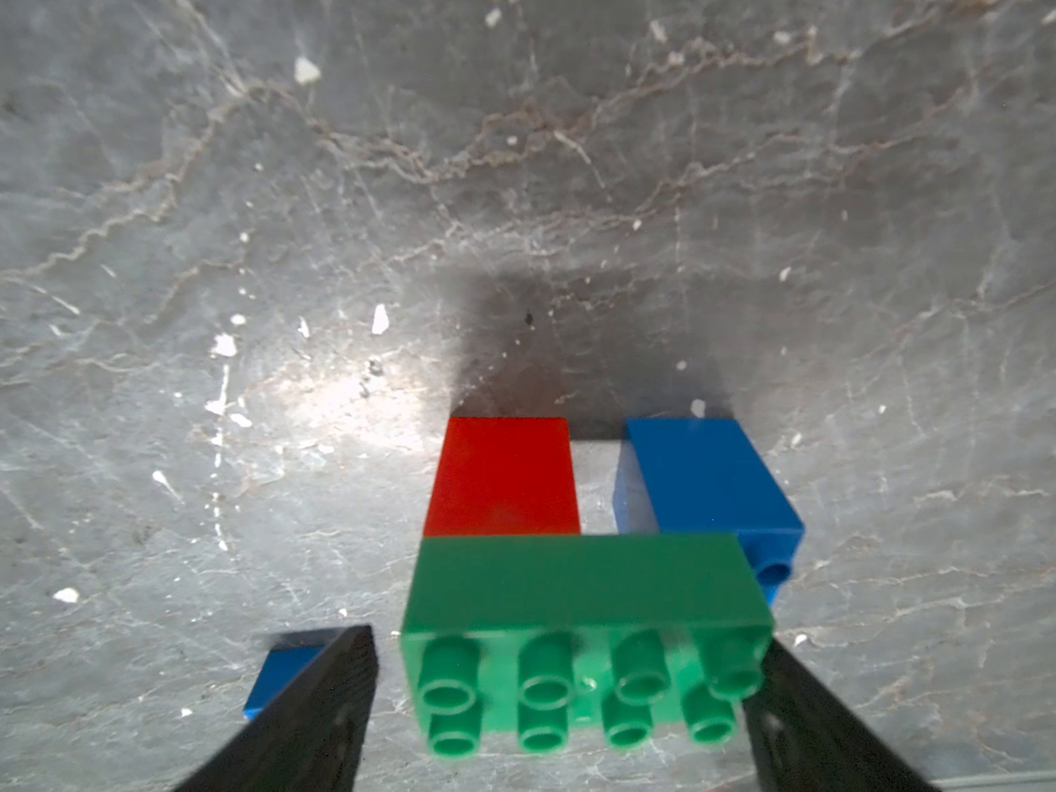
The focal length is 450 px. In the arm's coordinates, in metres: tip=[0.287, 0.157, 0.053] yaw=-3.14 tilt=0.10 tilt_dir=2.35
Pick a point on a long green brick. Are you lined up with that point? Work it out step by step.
Long green brick: at (589, 617)
Where the gripper would land: (567, 649)
Offset right in the picture ≈ 0.002 m
Offset up in the picture ≈ 0.025 m
Picture right, in the arm's axes = (cos(yaw), sin(yaw)) = (cos(-3.14), sin(-3.14)) = (-1.000, -0.002)
Picture up, in the arm's axes = (-sin(yaw), cos(yaw)) = (0.002, -1.000)
Move = offset right × picture right + offset up × picture up = 0.002 × (-1.000, -0.002) + 0.025 × (0.002, -1.000) = (-0.002, -0.025) m
Target = tip + move = (0.287, 0.157) + (-0.002, -0.025) = (0.285, 0.132) m
Length of the move = √((-0.002)² + (-0.025)²) = 0.025 m
Lined up (within 0.02 m)? 0.025 ≥ 0.02, so no
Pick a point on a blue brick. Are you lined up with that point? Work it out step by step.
Blue brick: at (709, 478)
Where the gripper would land: (567, 649)
Offset right in the picture ≈ 0.035 m
Offset up in the picture ≈ 0.022 m
Picture right, in the arm's axes = (cos(yaw), sin(yaw)) = (cos(-3.14), sin(-3.14)) = (-1.000, -0.002)
Picture up, in the arm's axes = (-sin(yaw), cos(yaw)) = (0.002, -1.000)
Move = offset right × picture right + offset up × picture up = 0.035 × (-1.000, -0.002) + 0.022 × (0.002, -1.000) = (-0.035, -0.022) m
Target = tip + move = (0.287, 0.157) + (-0.035, -0.022) = (0.252, 0.135) m
Length of the move = √((-0.035)² + (-0.022)²) = 0.041 m
Lined up (within 0.02 m)? 0.041 ≥ 0.02, so no
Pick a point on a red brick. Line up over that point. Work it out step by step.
Red brick: at (502, 478)
Where the gripper would land: (567, 649)
Offset right in the picture ≈ -0.014 m
Offset up in the picture ≈ 0.024 m
Picture right, in the arm's axes = (cos(yaw), sin(yaw)) = (cos(-3.14), sin(-3.14)) = (-1.000, -0.002)
Picture up, in the arm's axes = (-sin(yaw), cos(yaw)) = (0.002, -1.000)
Move = offset right × picture right + offset up × picture up = -0.014 × (-1.000, -0.002) + 0.024 × (0.002, -1.000) = (0.014, -0.024) m
Target = tip + move = (0.287, 0.157) + (0.014, -0.024) = (0.301, 0.133) m
Length of the move = √(0.014² + (-0.024)²) = 0.028 m
Lined up before moving (within 0.02 m)? 0.028 ≥ 0.02, so no
